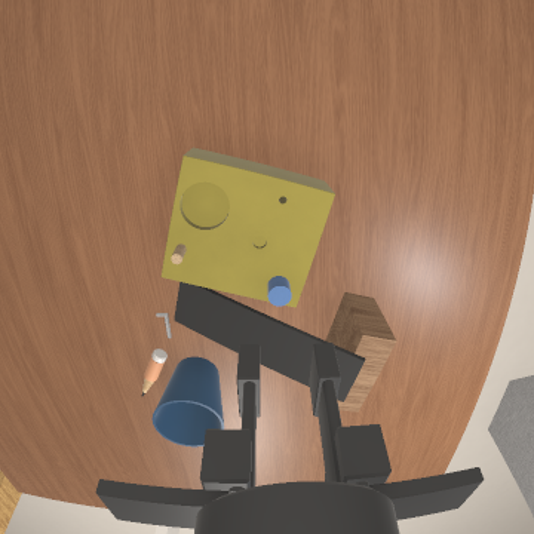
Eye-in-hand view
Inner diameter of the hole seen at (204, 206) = 45 mm
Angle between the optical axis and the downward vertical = 25 deg
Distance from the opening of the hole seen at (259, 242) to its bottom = 5 mm
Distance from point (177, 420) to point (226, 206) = 277 mm
